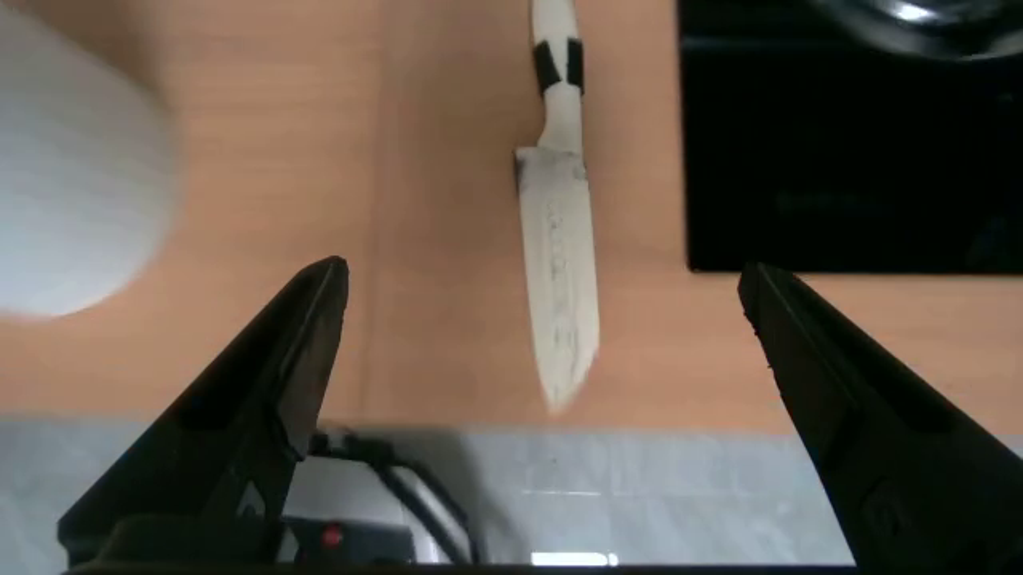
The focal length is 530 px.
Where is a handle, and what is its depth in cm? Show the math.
Location: (555, 29)
Edges: (537, 76), (582, 76)
Size in the image = 582 − 537 = 45 px
Real size ≈ 2.7 cm
Depth = focal length × real size ÷ size in the image = 530 × 2.7 ÷ 45 = 31.8 cm
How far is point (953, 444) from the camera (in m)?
0.072
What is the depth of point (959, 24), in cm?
31.1
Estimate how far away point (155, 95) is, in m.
0.345
